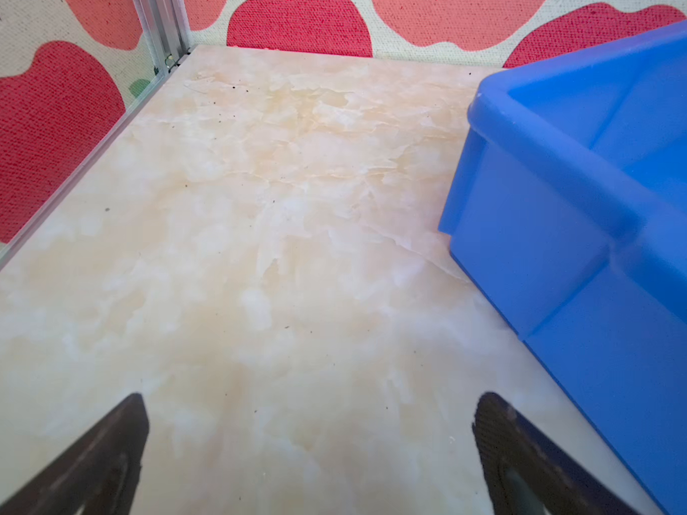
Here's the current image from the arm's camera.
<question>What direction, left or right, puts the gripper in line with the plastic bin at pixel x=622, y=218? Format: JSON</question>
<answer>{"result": "right"}</answer>
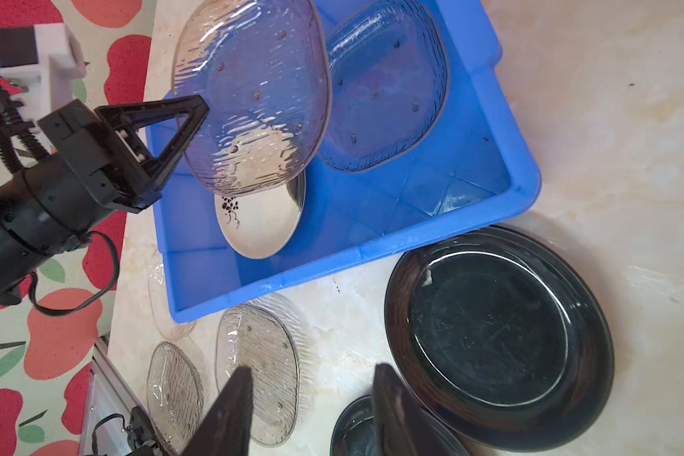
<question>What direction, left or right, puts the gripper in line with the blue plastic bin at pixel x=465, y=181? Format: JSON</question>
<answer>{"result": "right"}</answer>
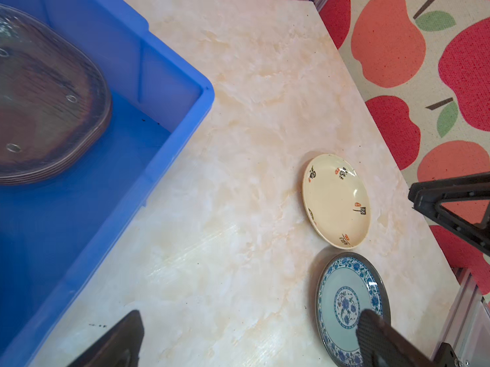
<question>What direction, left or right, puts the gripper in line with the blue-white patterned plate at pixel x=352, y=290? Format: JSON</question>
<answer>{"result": "right"}</answer>
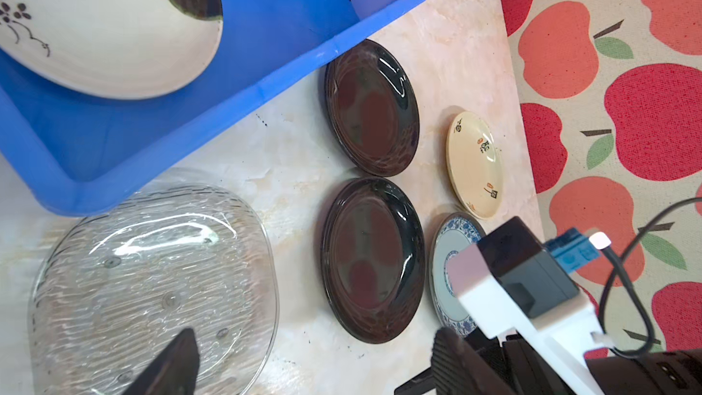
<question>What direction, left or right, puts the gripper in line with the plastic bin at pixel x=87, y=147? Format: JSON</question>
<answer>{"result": "left"}</answer>
